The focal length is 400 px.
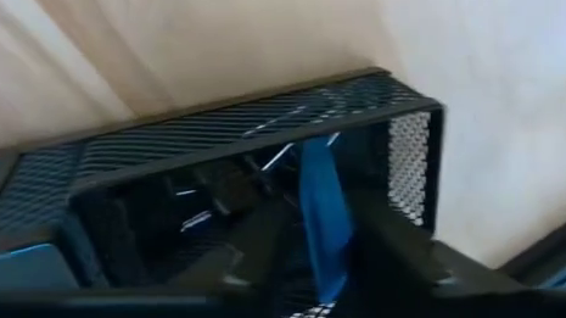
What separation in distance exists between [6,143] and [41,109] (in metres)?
0.017

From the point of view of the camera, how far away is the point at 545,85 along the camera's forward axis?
0.197 meters

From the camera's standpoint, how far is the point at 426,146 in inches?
5.62

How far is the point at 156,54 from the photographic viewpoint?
0.438 feet

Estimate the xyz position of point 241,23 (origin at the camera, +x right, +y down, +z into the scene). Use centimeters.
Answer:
(-1.5, -4.8, 13.7)

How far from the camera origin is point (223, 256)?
0.223ft

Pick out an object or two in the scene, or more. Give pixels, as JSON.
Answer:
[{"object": "black mesh organizer", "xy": [200, 144]}]

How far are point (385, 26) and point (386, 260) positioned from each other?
4.38 inches

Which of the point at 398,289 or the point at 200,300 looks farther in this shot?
the point at 398,289

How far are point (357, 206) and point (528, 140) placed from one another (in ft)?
0.552

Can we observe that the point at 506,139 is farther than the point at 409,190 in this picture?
Yes

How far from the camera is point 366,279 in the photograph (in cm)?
8.2

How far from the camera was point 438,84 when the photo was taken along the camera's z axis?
17.6 cm

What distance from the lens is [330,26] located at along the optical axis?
5.81 inches

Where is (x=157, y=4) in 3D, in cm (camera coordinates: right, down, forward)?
(-4.1, -5.1, 12.6)

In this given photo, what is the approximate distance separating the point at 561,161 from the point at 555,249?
2.51 inches

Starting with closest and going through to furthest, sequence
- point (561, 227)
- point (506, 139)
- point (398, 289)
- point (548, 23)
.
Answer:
point (398, 289)
point (548, 23)
point (506, 139)
point (561, 227)

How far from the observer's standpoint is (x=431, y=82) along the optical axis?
0.174m
